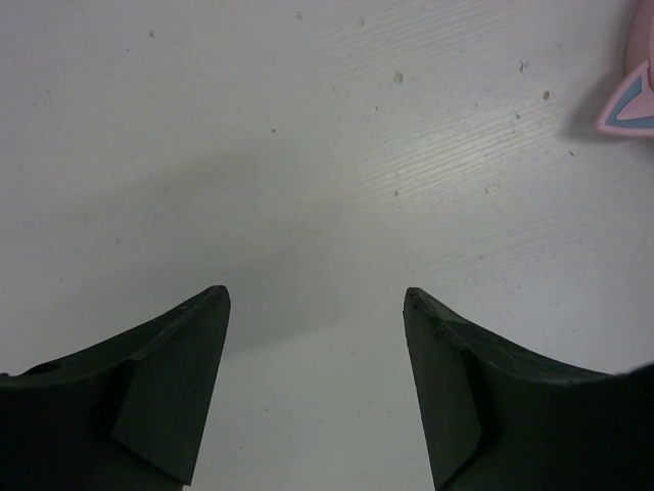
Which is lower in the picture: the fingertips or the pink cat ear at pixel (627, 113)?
In the picture, the fingertips appear lower than the pink cat ear at pixel (627, 113).

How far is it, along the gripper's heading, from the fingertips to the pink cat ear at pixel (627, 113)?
Approx. 157mm.

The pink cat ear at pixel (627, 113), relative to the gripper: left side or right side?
Right, I think.

